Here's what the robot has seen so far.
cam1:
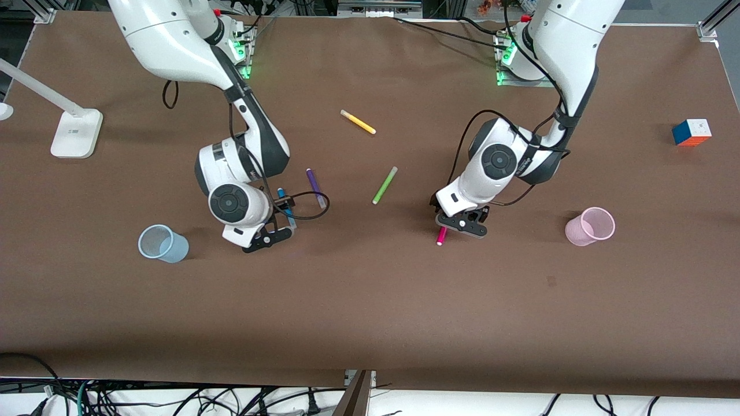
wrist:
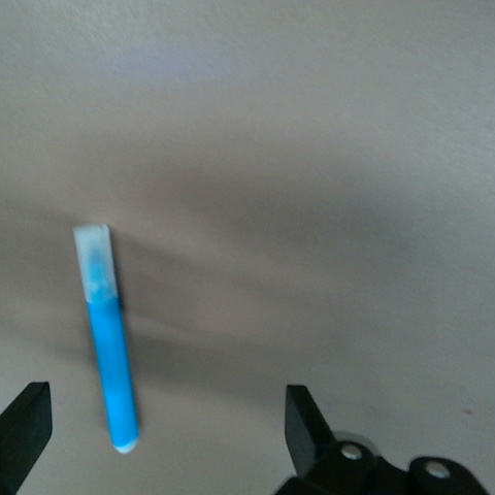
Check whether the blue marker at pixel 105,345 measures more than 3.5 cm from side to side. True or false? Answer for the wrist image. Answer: False
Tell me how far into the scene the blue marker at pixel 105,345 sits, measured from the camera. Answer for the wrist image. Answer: 20.0 cm
